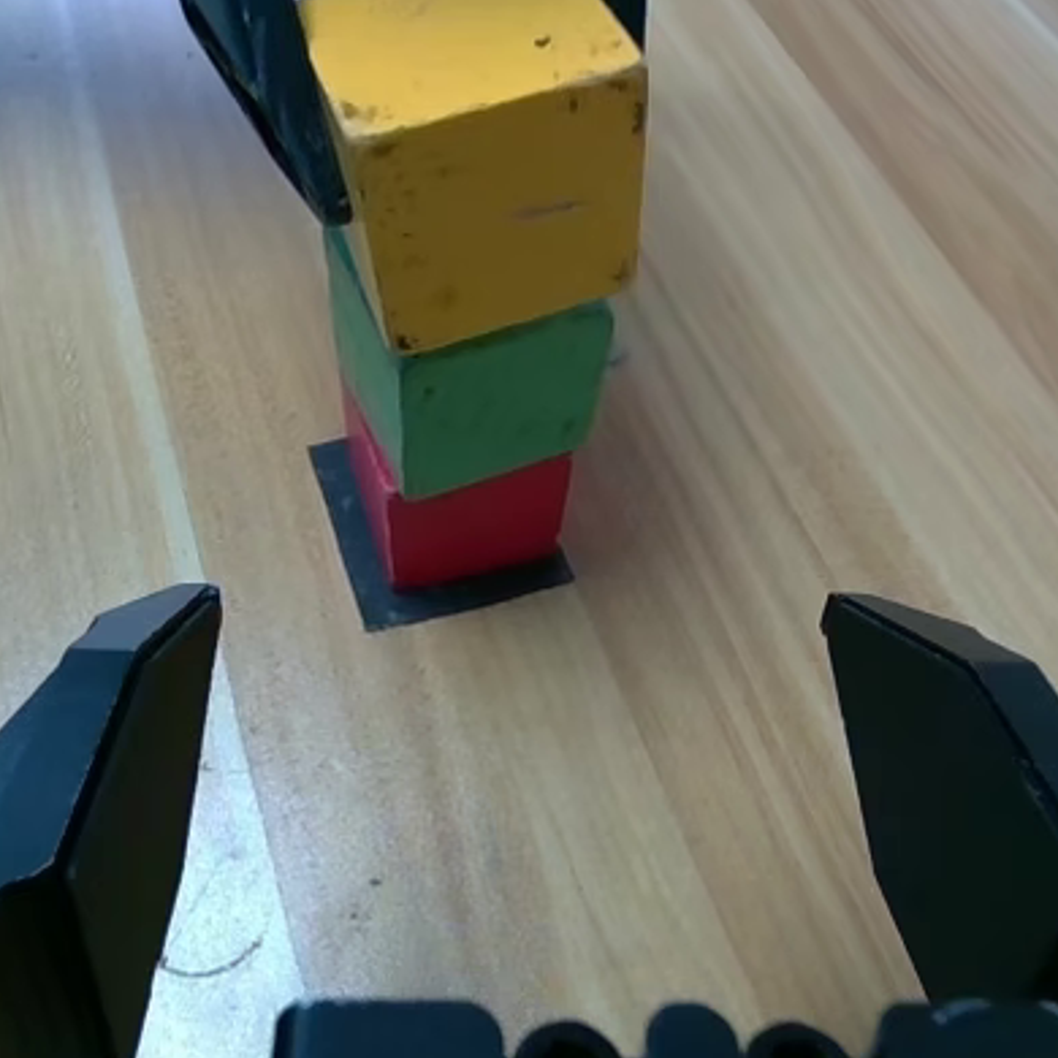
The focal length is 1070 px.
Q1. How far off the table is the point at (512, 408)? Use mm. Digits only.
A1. 60

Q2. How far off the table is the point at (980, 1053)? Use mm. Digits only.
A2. 146

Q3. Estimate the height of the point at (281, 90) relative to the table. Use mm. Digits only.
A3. 118

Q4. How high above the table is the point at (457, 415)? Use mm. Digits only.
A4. 62

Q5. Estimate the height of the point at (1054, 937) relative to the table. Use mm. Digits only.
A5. 124

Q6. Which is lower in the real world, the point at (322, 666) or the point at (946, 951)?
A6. point at (322, 666)

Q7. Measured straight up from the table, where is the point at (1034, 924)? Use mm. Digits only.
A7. 121

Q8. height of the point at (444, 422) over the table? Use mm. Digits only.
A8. 61

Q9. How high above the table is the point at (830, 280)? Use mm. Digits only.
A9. 0

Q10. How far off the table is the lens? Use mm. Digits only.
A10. 210

